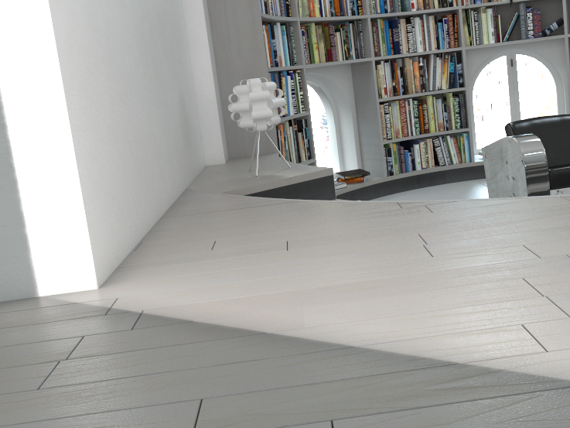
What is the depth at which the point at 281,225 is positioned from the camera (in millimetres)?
2438

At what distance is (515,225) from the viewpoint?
2.02 m

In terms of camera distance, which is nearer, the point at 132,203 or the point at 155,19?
the point at 132,203

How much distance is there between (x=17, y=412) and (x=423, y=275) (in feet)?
3.05

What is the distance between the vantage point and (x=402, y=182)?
21.1 ft

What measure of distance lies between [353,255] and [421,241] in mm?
214

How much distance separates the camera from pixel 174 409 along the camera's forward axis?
117 cm

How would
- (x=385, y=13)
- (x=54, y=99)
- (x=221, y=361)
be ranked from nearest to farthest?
(x=221, y=361)
(x=54, y=99)
(x=385, y=13)

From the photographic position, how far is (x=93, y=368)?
4.55 feet

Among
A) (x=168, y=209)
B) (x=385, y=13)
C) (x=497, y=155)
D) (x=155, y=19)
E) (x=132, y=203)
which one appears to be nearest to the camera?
(x=132, y=203)

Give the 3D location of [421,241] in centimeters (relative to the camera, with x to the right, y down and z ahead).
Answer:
(40, 8, 199)

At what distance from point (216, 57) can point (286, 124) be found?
0.91m

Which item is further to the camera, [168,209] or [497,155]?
[497,155]

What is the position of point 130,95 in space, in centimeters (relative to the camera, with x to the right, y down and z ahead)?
(-58, -45, 260)

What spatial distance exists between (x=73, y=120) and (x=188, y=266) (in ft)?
1.73

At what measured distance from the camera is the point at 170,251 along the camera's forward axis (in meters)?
2.28

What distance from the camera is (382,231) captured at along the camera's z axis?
216 cm

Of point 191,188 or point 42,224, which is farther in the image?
point 191,188

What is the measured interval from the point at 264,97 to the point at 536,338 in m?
2.63

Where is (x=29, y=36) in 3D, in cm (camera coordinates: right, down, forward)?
(-67, -46, 181)

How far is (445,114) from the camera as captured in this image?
6.45 meters

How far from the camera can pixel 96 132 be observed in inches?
82.6

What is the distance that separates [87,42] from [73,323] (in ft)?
2.94
